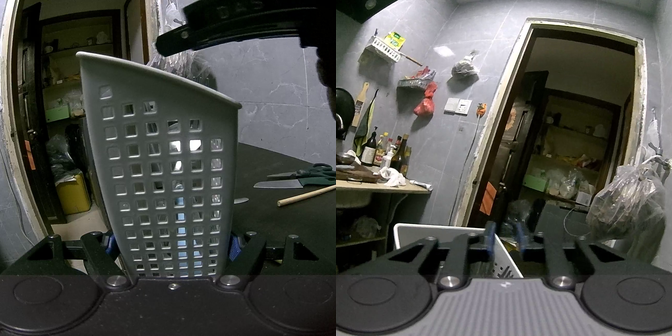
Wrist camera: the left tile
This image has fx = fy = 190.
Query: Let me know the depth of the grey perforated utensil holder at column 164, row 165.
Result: ~0.079 meters
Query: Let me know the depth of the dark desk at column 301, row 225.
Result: ~0.191 meters
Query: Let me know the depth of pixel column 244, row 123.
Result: ~0.602 meters
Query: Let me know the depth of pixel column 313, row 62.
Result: ~0.313 meters
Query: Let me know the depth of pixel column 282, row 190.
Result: ~0.282 meters
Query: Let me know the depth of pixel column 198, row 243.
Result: ~0.095 meters
